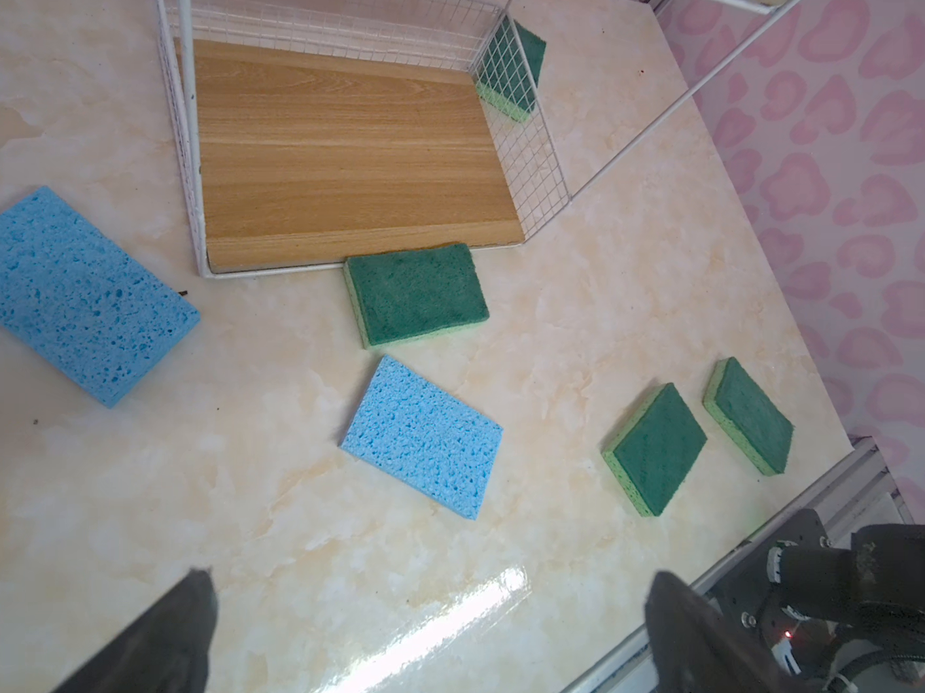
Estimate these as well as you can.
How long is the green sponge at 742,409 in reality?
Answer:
125mm.
